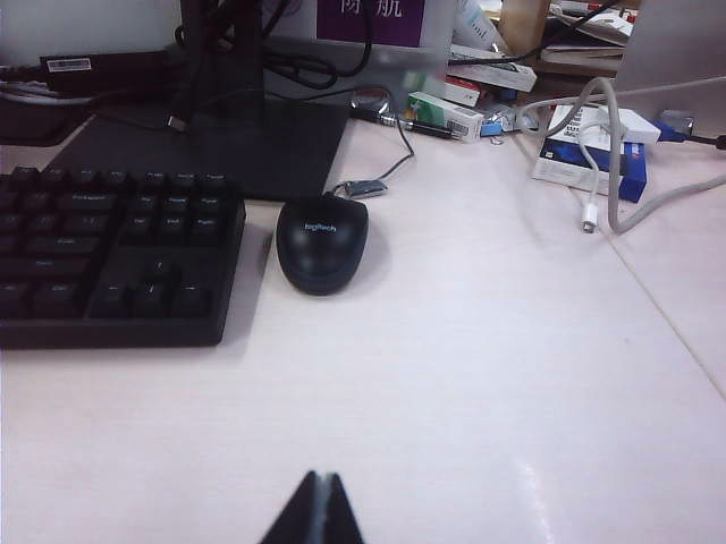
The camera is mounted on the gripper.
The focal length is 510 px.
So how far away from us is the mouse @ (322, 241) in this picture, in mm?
326 mm

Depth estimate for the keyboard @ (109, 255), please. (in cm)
29.9 cm

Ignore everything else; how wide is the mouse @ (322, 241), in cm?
6.0 cm

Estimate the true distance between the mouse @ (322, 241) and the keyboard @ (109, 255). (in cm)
12.4 cm

